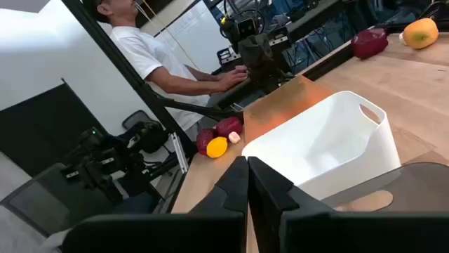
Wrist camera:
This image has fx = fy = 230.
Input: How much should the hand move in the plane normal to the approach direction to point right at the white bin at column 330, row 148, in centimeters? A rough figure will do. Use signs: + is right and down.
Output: [16, 12]
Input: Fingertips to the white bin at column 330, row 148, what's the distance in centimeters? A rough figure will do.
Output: 32
